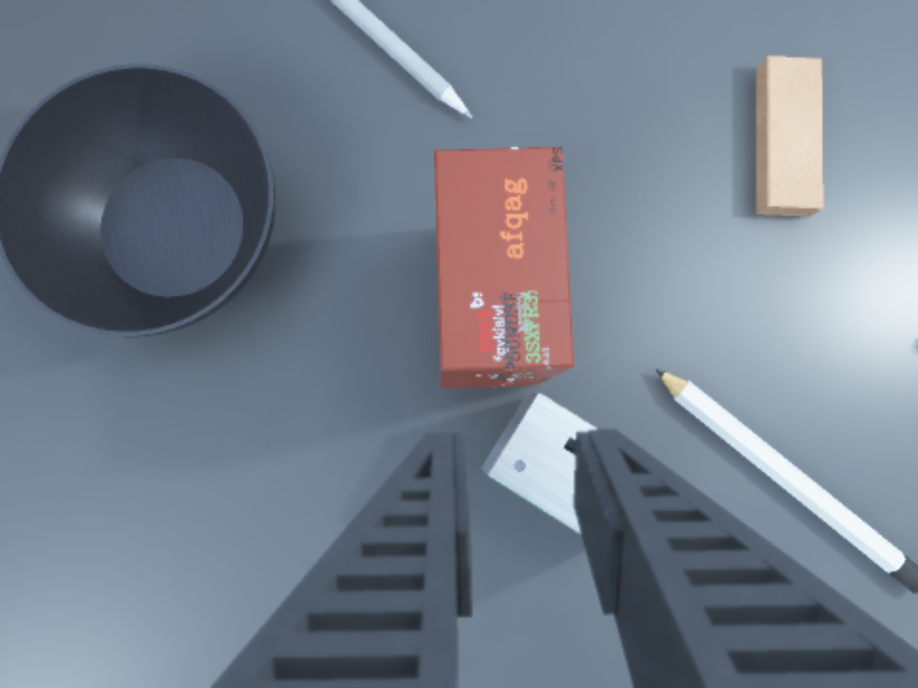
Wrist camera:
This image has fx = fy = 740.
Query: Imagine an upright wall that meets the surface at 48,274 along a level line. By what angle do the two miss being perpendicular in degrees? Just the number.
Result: 66
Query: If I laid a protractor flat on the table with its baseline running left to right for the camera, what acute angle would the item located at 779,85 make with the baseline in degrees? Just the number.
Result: 87
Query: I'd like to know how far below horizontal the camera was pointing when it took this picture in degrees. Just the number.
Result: 83
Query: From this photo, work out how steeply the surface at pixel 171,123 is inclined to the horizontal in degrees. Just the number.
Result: 55
